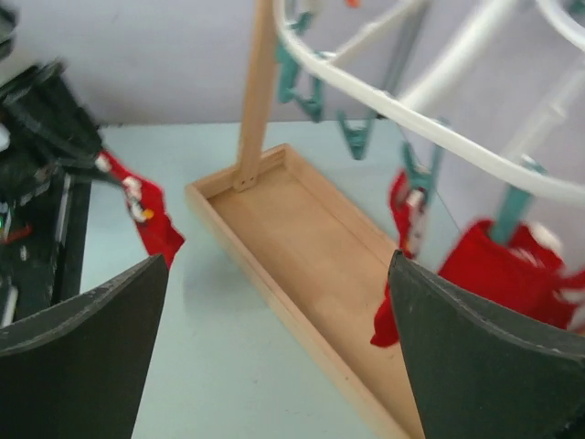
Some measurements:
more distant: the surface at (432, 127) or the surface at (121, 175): The surface at (121, 175).
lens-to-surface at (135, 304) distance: 11.4cm.
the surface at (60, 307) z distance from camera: 9.2cm.
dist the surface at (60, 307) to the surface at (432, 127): 25.9cm.
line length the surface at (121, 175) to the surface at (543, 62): 60.3cm.
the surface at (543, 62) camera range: 58.3cm.
